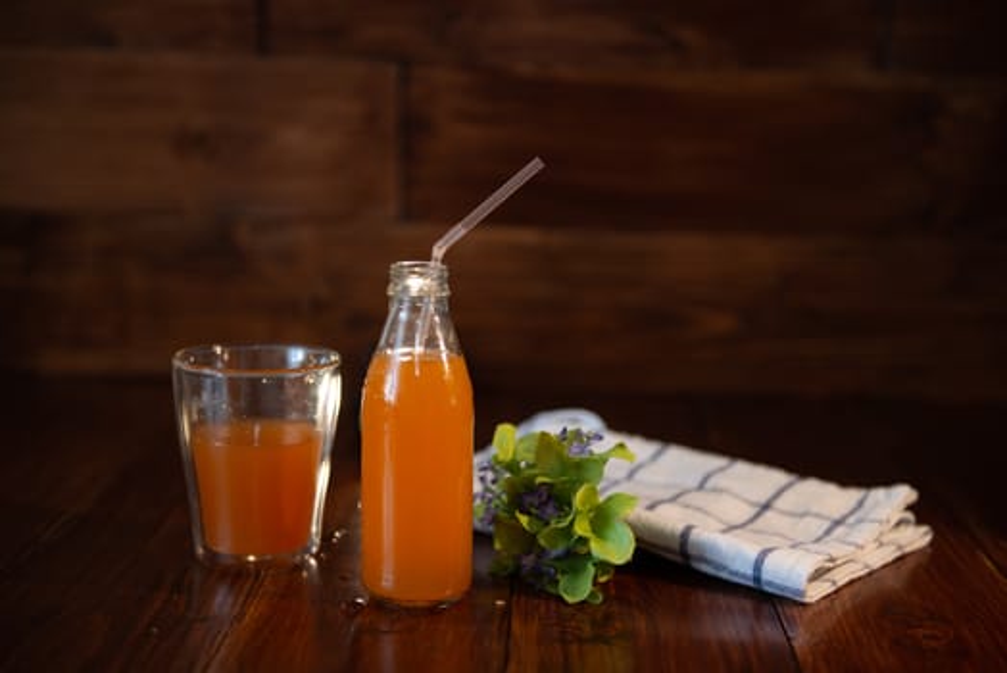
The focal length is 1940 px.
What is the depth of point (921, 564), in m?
1.056
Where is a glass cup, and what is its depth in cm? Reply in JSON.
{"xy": [256, 447], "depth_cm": 99.3}
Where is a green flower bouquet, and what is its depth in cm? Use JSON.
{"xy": [554, 512], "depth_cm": 96.4}
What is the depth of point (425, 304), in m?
0.933
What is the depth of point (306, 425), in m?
1.005
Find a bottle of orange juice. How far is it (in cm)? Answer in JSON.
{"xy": [416, 447], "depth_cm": 93.2}
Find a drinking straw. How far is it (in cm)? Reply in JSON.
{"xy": [466, 229], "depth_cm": 94.6}
